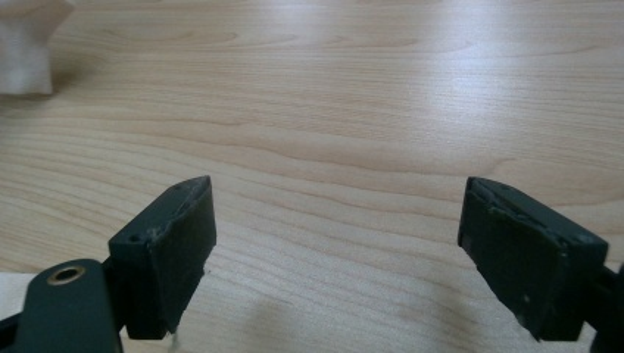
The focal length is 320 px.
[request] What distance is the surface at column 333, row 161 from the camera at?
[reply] Around 15.4 centimeters.
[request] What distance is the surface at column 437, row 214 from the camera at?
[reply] Around 12.9 centimeters.
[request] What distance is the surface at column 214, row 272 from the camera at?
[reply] Around 12.6 centimeters.
